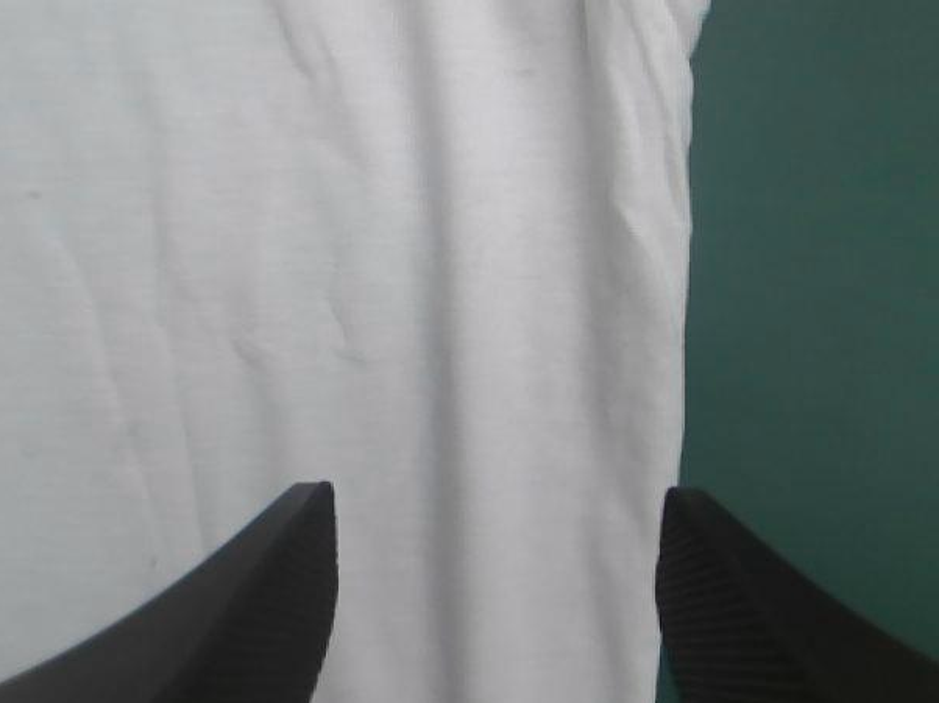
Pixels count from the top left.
How far to go forward till I'm level with the T-shirt at 384,279?
[a] 140mm [b] 100mm
[b]
left/right distance from the fingertips to the T-shirt at 384,279
[a] 30mm right [b] 30mm left
[b]
Looking at the wrist camera feed, what's the up/down separation between the T-shirt at 384,279 and the gripper's pointing line? I need it in mm.
14mm up
